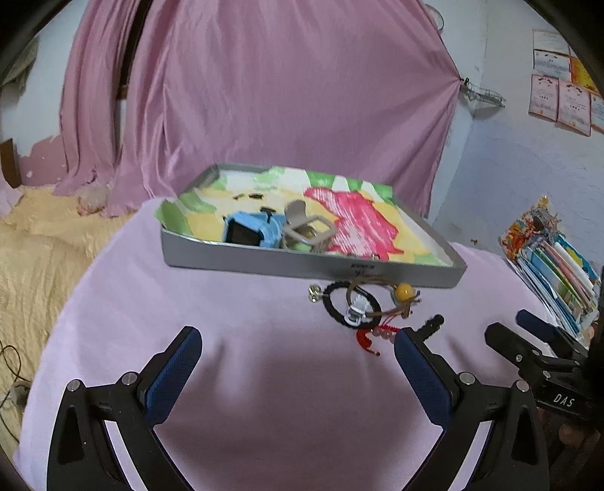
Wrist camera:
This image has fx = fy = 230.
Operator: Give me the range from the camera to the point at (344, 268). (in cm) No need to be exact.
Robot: 21 centimeters, roughly.
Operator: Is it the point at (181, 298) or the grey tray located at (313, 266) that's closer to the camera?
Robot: It looks like the point at (181, 298) is nearer.
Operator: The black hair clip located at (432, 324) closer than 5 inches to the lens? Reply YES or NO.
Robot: NO.
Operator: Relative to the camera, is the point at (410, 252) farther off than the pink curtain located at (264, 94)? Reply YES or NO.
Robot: NO.
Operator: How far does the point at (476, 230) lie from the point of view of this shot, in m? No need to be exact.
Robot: It's 1.00 meters away.
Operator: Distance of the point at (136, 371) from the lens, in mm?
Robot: Depth: 108 millimeters.
